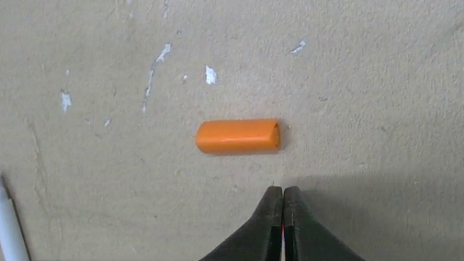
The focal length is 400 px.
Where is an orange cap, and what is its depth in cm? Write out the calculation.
Pixel: (224, 136)
Opposite edges: (195, 138), (279, 135)
Size in the image = √((279 − 195)² + (138 − 135)²) = 84 px
Actual size ≈ 3.3 cm
Depth = focal length × actual size ÷ size in the image = 400 × 3.3 ÷ 84 = 15.7 cm
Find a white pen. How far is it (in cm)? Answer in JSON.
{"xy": [3, 208], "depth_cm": 18.8}
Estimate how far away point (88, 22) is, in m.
0.165
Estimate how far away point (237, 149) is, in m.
0.152
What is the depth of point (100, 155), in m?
0.175
